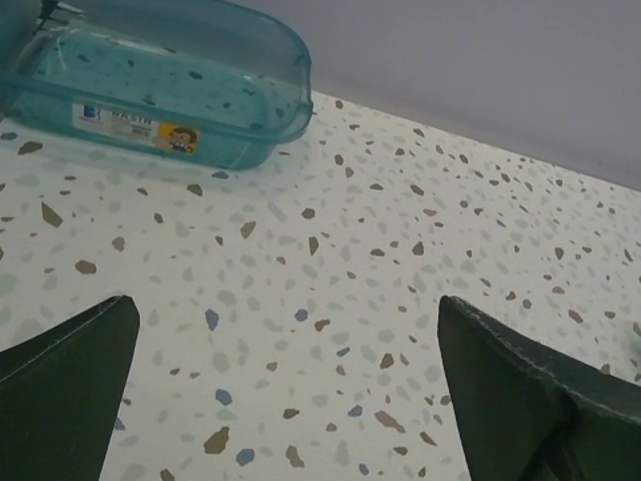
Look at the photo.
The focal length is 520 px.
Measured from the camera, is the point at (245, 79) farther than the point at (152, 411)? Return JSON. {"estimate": true}
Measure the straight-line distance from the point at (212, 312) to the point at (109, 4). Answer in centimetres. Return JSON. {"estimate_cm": 44.5}
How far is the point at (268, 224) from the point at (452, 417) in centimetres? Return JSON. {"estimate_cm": 27.2}
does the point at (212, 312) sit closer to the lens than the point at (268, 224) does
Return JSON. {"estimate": true}
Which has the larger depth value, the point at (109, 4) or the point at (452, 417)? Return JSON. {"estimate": "point at (109, 4)"}
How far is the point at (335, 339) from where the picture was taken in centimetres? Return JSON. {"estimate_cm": 51.5}
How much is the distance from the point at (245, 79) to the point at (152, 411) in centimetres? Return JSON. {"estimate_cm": 46.6}
